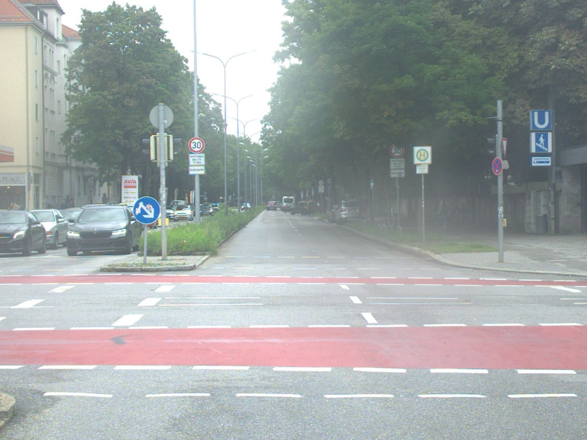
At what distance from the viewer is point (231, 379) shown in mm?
11339

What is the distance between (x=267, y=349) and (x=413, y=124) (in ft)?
111

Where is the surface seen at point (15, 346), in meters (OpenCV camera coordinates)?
(-2.90, 1.32, 13.99)

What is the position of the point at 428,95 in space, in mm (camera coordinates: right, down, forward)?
(5128, -4711, 50811)

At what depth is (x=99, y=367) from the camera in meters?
12.2

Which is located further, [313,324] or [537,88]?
[537,88]

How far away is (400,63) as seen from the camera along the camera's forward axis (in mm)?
46829

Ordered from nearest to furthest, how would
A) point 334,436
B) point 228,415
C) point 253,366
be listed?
point 334,436
point 228,415
point 253,366

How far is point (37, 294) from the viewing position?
21707 millimetres

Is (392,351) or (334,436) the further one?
(392,351)

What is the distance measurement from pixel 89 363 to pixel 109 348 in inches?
48.9

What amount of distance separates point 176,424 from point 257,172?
41.5 m

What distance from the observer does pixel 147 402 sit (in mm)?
10152

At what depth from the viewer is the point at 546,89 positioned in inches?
2189

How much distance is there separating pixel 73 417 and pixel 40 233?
3130 centimetres

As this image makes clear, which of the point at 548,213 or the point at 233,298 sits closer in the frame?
the point at 233,298

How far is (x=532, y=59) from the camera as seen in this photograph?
1880 inches

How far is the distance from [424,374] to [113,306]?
27.0 feet

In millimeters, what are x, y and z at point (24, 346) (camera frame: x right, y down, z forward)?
(-2794, 1311, 13945)

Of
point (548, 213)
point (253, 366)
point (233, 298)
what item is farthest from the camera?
point (548, 213)

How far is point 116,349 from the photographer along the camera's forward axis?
1374 centimetres

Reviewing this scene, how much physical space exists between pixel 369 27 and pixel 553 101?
7475mm

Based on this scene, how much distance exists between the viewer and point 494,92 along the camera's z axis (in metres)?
46.6
